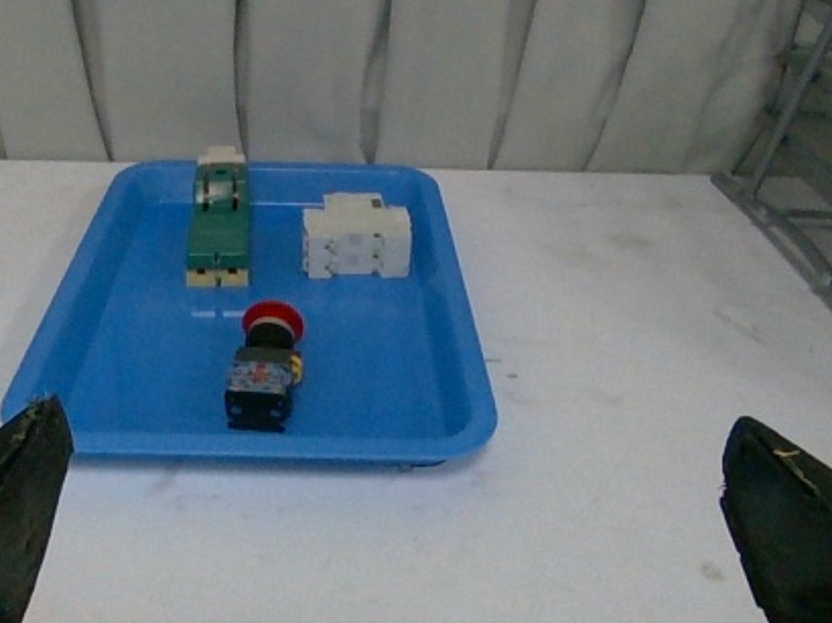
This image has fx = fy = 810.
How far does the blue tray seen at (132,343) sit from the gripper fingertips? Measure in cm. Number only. 44.7
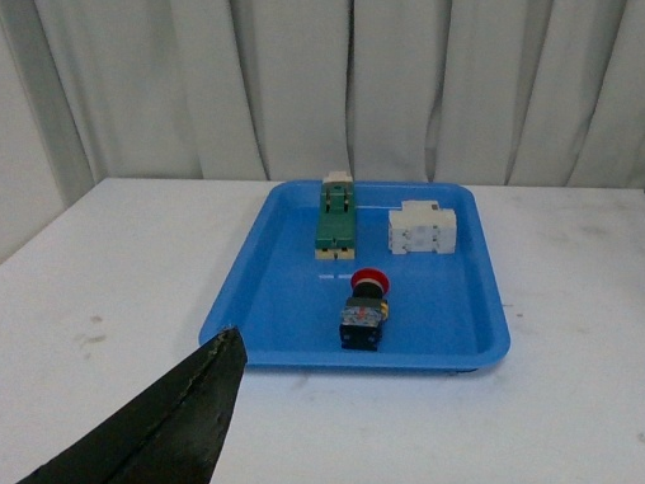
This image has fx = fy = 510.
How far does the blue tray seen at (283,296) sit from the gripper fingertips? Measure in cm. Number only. 44.3
